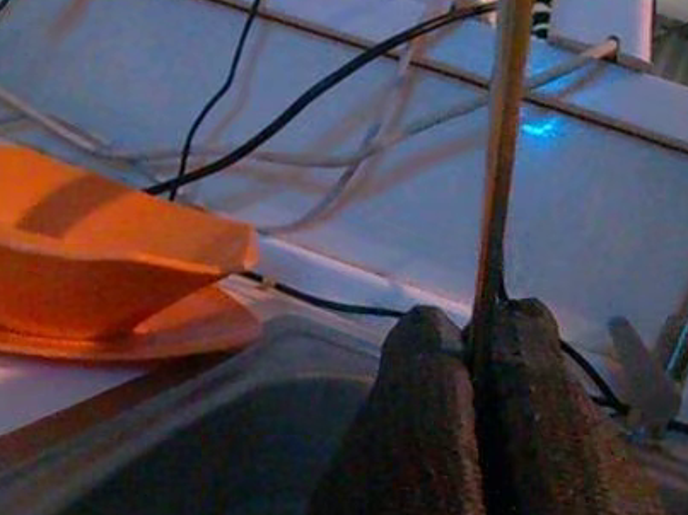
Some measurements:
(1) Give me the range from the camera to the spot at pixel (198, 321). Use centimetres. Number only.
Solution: 36.5
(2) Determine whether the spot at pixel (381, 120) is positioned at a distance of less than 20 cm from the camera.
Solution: no
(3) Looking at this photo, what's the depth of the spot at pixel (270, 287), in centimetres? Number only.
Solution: 52.9
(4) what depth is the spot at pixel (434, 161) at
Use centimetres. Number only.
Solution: 50.1
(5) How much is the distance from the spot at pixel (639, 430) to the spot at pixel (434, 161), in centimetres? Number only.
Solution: 23.5
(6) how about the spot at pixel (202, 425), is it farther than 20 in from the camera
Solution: no
